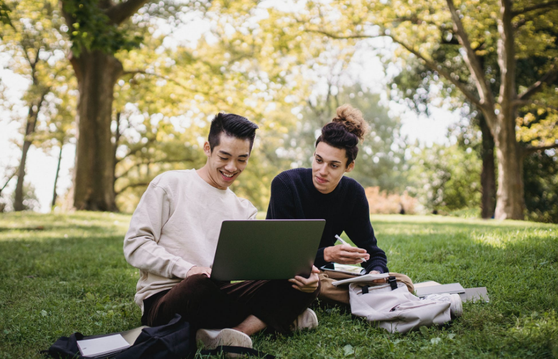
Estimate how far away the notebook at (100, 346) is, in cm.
252.9
